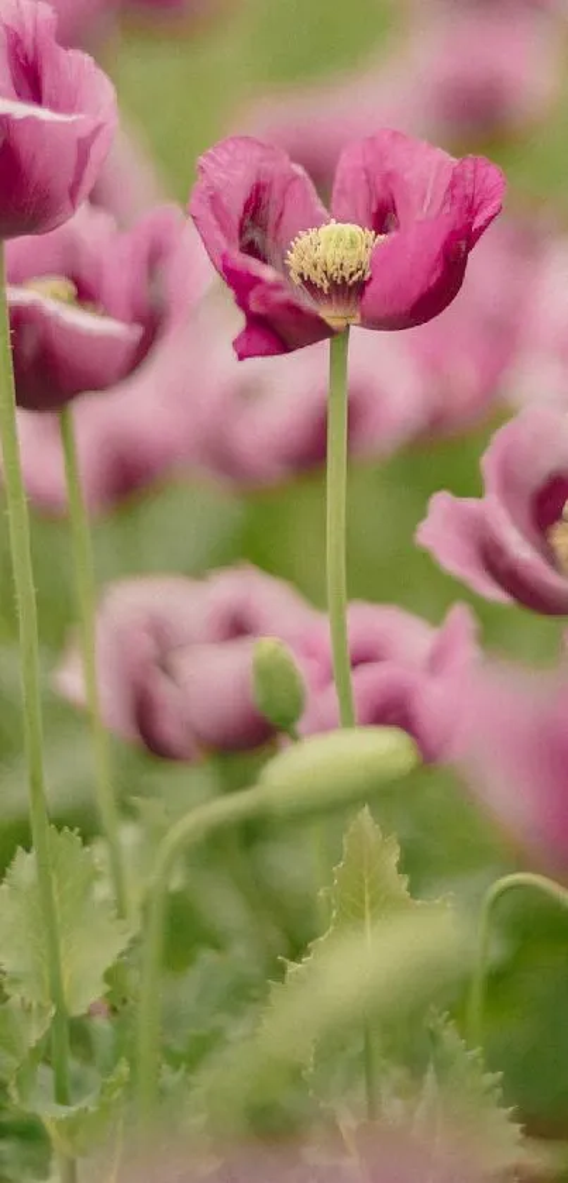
I'd like the distance from the camera to the serrated leaf at <360, 894>. -> I'd estimate 63.5 cm.
How far back from the lens is the slender stem at <337, 605>? -> I'd estimate 67.8 cm.
Straight-line distance, the serrated leaf at <360, 894> to the flower stalk at <89, 659>? -> Close to 12.8 cm.
Estimate the camera's range to pixel <279, 907>. -> Approximately 73.1 cm.
what depth is the flower stalk at <89, 659> at -> It's roughly 71.4 cm from the lens.
